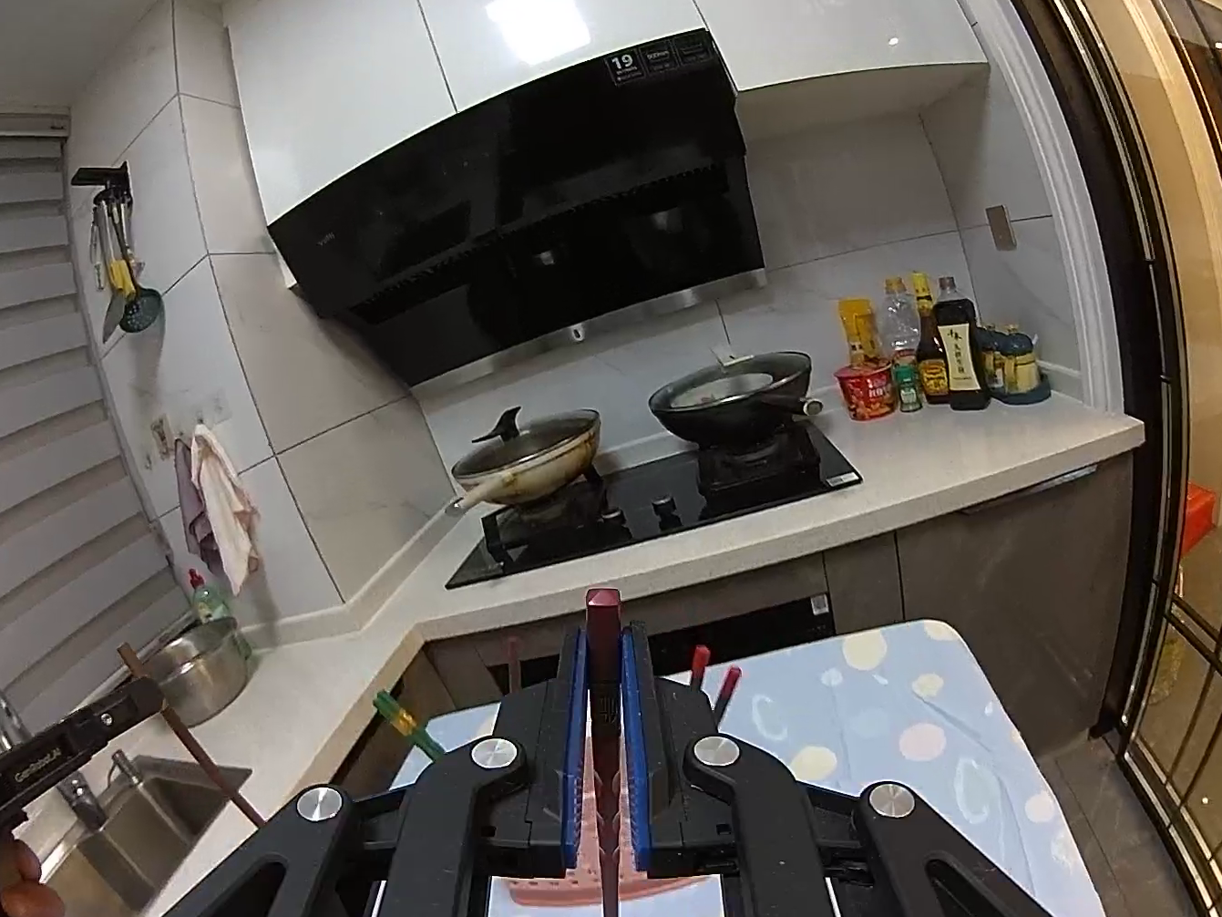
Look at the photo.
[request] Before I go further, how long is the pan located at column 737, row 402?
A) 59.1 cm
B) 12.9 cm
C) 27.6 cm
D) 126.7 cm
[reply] C
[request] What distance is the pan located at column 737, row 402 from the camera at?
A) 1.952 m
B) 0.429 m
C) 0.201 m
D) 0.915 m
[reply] D
